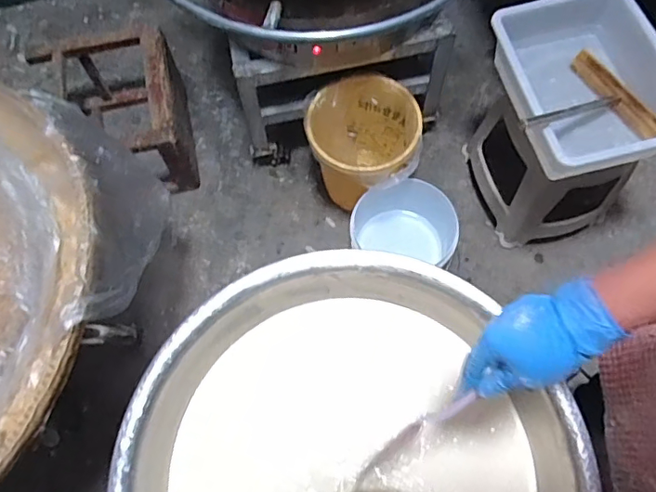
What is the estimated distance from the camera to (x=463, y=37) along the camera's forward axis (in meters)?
1.509

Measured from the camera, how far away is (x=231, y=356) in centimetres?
72.6

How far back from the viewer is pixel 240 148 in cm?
141.8

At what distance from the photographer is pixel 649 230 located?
1272 millimetres

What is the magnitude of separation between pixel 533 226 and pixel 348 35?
0.638 m

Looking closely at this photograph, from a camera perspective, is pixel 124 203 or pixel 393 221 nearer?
pixel 124 203

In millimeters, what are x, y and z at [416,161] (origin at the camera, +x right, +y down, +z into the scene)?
(189, -179, 1099)

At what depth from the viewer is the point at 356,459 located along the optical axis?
0.687 m

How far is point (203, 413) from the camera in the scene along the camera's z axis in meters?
0.684

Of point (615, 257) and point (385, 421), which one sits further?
point (615, 257)

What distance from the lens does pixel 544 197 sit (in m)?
1.124

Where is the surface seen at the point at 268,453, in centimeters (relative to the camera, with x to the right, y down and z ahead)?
(-7.8, 27.5, 68.3)

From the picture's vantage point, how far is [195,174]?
52.42 inches

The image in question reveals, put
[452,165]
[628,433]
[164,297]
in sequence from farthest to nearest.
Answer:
[452,165] > [164,297] > [628,433]

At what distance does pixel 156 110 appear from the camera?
1187 mm

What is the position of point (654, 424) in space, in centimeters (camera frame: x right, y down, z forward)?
(39.8, 21.8, 63.0)

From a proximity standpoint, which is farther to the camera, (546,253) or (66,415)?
(546,253)

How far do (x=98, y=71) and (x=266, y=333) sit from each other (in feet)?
3.405

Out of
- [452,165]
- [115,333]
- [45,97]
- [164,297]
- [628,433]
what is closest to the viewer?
[628,433]

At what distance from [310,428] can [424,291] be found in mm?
242

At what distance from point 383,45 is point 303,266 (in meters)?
0.600

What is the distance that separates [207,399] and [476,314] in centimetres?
37.5

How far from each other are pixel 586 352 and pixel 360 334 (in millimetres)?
401
